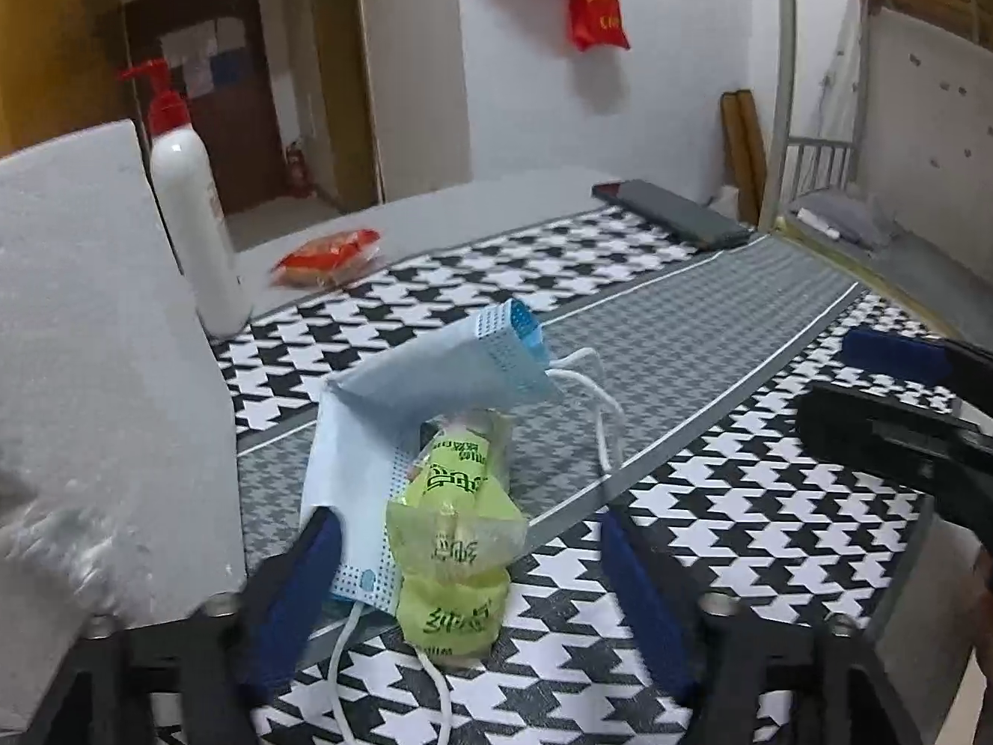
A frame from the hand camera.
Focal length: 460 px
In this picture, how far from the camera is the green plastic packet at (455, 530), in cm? 11.7 cm
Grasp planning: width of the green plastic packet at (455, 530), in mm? 39 mm
